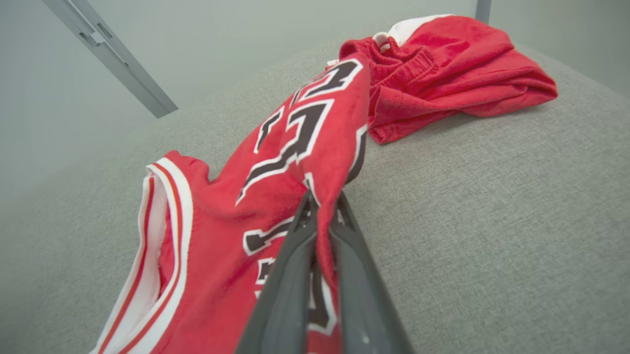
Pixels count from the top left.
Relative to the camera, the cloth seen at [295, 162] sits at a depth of 100 mm.
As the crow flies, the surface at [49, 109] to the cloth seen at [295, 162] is 908 mm.
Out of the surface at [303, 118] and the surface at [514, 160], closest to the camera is the surface at [303, 118].
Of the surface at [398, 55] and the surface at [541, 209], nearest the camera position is the surface at [541, 209].
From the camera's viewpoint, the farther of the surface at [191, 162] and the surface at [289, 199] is the surface at [191, 162].
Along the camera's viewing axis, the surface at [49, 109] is 626 mm out.
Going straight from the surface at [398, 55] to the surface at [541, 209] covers 167 mm.
